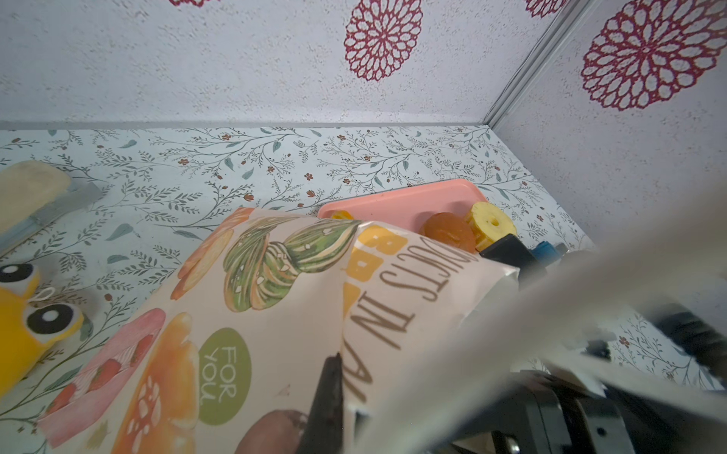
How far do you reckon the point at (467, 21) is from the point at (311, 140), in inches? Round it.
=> about 17 inches
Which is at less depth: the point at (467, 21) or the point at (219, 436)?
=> the point at (219, 436)
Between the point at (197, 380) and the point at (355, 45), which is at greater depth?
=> the point at (355, 45)
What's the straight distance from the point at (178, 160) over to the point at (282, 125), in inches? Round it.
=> about 8 inches
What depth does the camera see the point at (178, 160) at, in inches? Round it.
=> about 17 inches
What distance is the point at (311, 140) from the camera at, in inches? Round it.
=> about 21 inches
